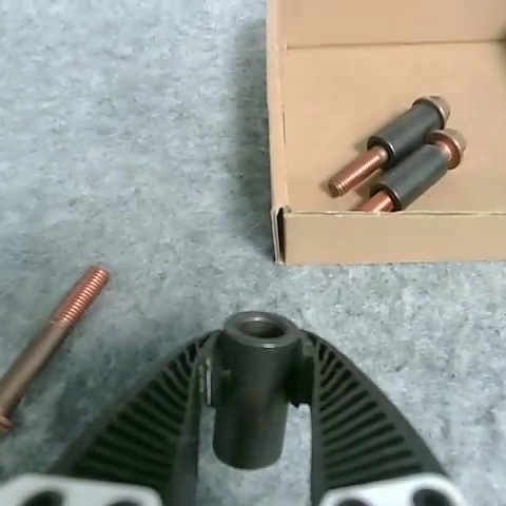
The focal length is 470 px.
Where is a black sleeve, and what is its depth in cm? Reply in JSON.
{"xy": [249, 417], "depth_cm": 12.0}
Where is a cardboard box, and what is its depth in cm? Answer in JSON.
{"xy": [440, 234], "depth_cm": 18.2}
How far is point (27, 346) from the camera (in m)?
0.18
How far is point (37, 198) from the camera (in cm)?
22.1
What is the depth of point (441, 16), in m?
0.26
